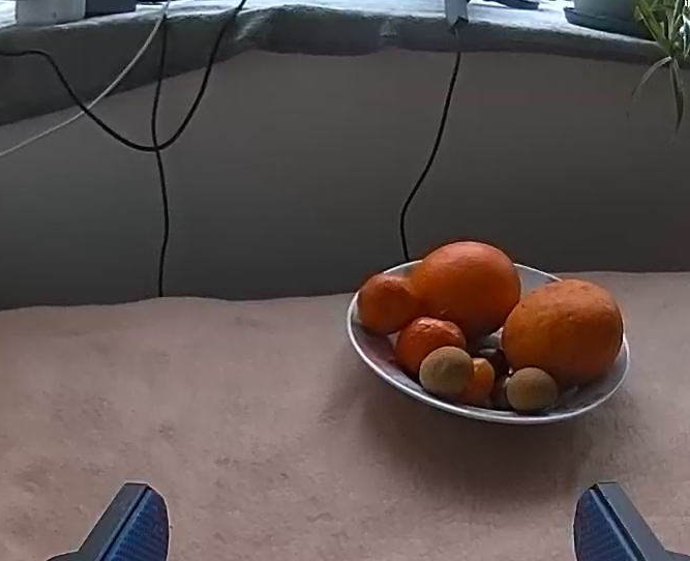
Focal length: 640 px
### Compare the depth of point (120,559) and point (259,163). Which is farther?
point (259,163)

### Not the pixel distance, the real one: how far is point (277,168) from point (552,315)?
30.8 centimetres

### ok so point (36,135) and point (538,406), which one is further away from the camera in this shot
point (36,135)

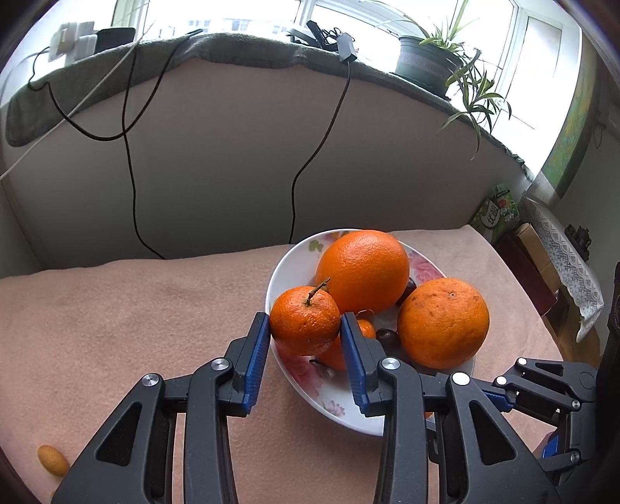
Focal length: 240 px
### Compare the depth of point (340,69) and point (295,430). Which is farther?
point (340,69)

### Not the pixel distance, the real one: how far is point (255,347) from point (247,380)?
1.9 centimetres

### ok so point (459,382) and point (237,91), which one is further away from the camera in this shot
point (237,91)

